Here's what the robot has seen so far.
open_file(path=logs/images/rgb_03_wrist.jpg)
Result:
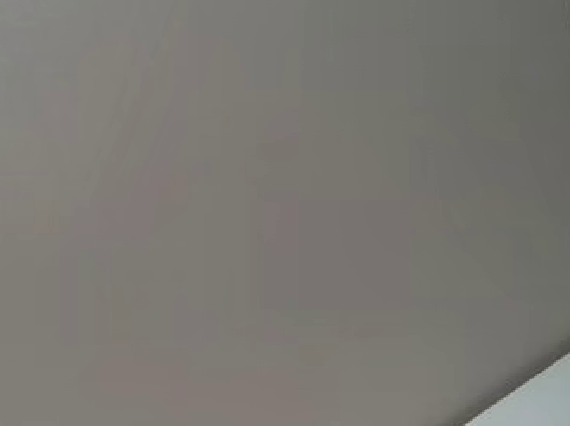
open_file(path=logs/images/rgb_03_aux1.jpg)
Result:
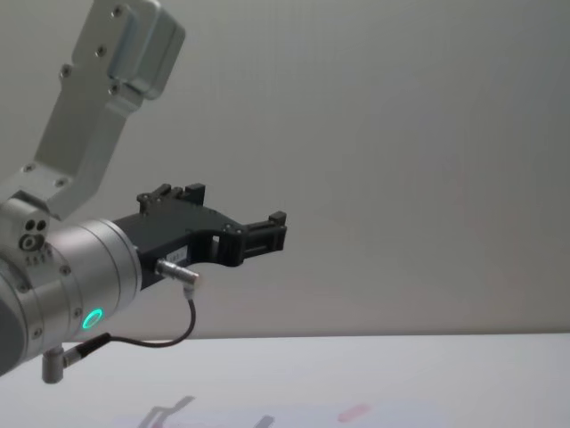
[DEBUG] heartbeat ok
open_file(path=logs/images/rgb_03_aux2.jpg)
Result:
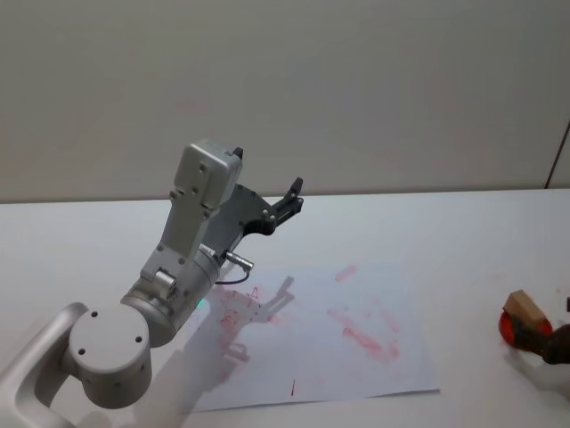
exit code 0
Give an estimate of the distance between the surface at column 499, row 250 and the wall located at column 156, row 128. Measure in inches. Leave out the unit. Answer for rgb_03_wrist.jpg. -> 11.2
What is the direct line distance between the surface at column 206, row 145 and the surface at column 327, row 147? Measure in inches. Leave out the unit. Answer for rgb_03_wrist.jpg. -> 3.3
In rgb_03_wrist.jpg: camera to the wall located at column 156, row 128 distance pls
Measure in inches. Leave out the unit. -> 14.1
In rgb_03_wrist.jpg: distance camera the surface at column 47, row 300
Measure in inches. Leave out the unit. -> 13.0
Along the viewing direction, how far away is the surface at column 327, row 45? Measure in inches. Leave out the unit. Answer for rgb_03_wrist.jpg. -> 16.4
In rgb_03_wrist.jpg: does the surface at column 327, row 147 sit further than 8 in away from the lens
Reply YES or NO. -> YES
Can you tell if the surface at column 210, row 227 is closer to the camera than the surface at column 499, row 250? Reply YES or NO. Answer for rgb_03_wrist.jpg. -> YES
